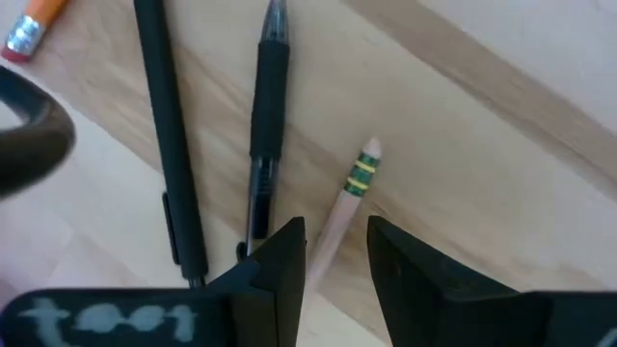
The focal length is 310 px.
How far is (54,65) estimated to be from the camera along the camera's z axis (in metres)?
0.123

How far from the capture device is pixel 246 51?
112 mm

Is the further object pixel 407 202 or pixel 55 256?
pixel 55 256

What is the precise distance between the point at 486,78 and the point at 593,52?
0.105ft

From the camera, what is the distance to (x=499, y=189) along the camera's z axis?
10.6cm

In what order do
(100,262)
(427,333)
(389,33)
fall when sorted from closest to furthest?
(427,333)
(389,33)
(100,262)

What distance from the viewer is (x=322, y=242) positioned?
11.7 centimetres

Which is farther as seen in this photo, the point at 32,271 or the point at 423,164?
the point at 32,271

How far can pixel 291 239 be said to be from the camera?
0.278 ft

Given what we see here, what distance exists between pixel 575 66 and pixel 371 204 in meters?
0.078

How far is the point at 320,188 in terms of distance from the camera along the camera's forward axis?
0.376 ft

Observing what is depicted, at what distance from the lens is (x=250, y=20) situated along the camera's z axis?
11.0cm

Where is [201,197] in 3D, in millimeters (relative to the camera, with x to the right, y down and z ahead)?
(-43, 8, 121)

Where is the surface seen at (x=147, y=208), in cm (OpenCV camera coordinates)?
(-6.6, 1.3, 12.5)

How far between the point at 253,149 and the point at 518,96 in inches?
3.58

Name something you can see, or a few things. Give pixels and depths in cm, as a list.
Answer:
- black pen [267,107]: 10.8 cm
- green-banded ferrule [362,173]: 11.0 cm
- longer black marker [172,145]: 11.5 cm

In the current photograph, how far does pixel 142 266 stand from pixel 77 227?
3.3cm

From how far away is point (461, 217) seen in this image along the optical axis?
0.109m
